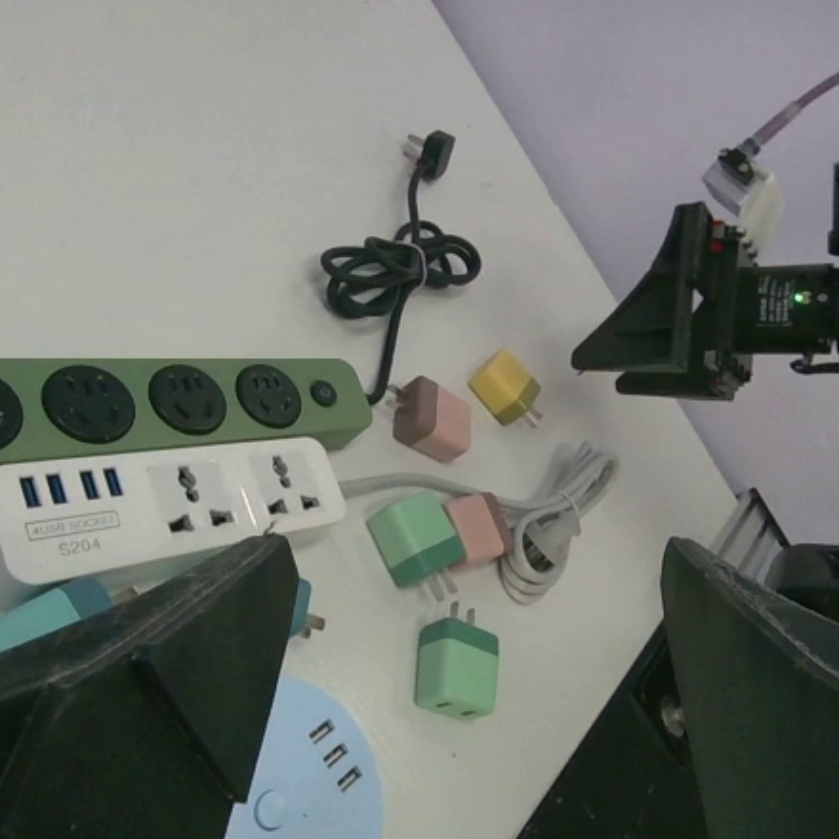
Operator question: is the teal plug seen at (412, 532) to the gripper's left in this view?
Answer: yes
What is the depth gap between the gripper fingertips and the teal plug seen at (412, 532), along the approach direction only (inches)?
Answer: 6.0
